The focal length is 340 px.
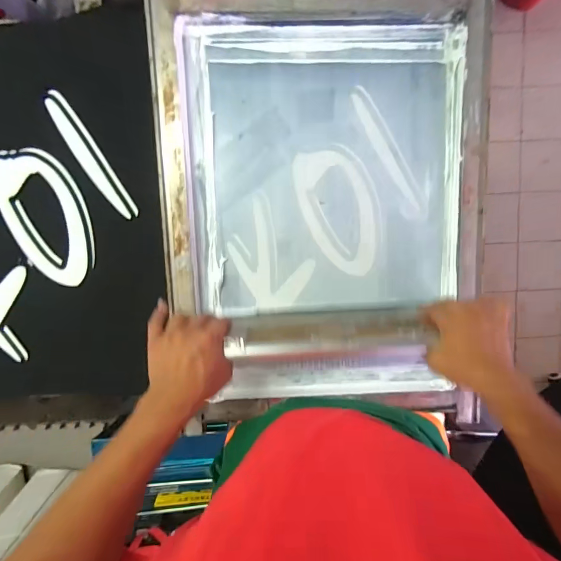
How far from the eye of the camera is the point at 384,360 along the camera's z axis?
552mm

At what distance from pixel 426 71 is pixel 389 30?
0.080 meters

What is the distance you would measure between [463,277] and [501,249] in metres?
1.156

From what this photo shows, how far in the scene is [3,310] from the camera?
1.889 feet

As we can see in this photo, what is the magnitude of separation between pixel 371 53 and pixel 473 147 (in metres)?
0.206

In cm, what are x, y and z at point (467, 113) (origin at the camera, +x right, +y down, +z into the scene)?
(27.3, -24.3, 49.3)

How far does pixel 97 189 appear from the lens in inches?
21.82

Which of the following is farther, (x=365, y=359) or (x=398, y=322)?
(x=365, y=359)

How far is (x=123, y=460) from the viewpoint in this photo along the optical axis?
0.361 m

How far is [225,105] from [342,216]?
0.784 feet

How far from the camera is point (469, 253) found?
0.509 metres

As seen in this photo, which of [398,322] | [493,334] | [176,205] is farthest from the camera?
[176,205]

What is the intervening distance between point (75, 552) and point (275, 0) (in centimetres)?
67.0

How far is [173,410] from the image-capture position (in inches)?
15.56

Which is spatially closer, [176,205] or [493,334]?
[493,334]

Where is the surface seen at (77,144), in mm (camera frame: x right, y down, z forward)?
(-298, -200, 545)

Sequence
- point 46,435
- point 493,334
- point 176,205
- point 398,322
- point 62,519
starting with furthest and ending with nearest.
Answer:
point 46,435 > point 176,205 > point 398,322 > point 493,334 > point 62,519

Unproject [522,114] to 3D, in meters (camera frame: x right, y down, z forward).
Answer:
(0.983, -0.669, 1.353)

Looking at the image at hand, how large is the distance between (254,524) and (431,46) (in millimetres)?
636

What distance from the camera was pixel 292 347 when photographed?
1.459 ft

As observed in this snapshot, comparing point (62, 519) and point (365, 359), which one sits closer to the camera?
point (62, 519)

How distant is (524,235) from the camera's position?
1.400m

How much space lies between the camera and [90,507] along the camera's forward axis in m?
0.328
